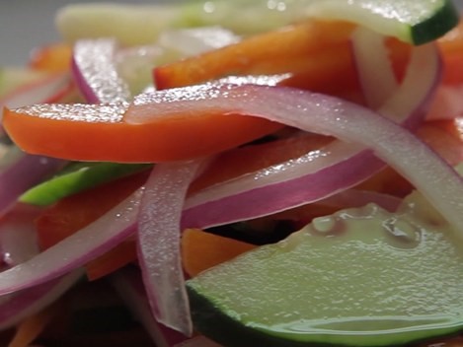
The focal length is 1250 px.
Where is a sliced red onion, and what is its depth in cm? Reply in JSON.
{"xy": [335, 126], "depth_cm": 19.0}
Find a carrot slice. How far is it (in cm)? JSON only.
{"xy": [129, 136], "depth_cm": 18.5}
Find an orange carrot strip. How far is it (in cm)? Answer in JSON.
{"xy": [208, 249], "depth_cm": 18.2}
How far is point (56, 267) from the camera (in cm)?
18.5
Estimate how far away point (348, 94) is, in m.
0.210
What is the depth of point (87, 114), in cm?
18.7
